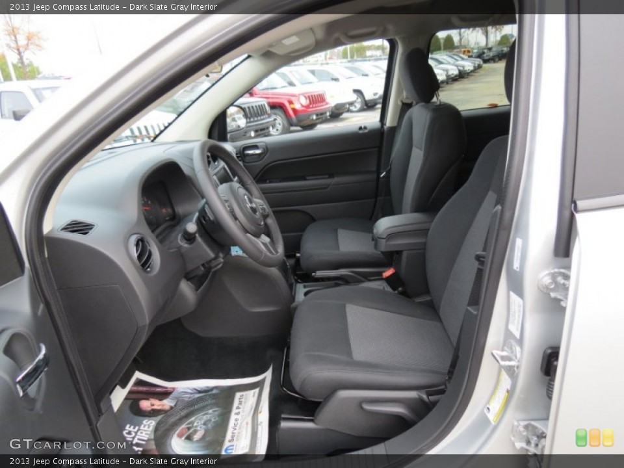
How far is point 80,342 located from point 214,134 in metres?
1.70

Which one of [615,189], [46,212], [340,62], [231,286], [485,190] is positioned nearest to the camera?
[615,189]

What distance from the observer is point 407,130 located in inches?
94.0

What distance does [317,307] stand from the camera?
156cm

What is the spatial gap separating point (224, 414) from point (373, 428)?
0.54 m

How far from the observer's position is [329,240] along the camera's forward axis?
233 centimetres

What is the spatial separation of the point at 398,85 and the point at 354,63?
12.1 inches

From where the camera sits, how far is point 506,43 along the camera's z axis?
1888 millimetres

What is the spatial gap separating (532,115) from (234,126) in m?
2.20

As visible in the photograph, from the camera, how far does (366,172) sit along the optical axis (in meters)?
2.88

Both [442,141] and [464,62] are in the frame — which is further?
[464,62]

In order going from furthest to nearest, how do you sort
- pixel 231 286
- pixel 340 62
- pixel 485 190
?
pixel 340 62 → pixel 231 286 → pixel 485 190

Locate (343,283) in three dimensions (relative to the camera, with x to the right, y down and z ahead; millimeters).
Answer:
(152, 239, 2176)

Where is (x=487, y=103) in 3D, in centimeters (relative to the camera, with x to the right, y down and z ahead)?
(106, -78, 272)

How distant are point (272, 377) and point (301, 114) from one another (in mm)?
1823

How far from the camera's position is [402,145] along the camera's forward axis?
8.02ft

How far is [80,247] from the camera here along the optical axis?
104 centimetres

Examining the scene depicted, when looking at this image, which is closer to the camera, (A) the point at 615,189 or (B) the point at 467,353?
(A) the point at 615,189

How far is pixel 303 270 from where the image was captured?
7.52ft

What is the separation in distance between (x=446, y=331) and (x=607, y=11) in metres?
0.99

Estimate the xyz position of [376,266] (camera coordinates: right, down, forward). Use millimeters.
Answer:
(314, 156, 2197)

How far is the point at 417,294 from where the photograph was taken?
191 centimetres
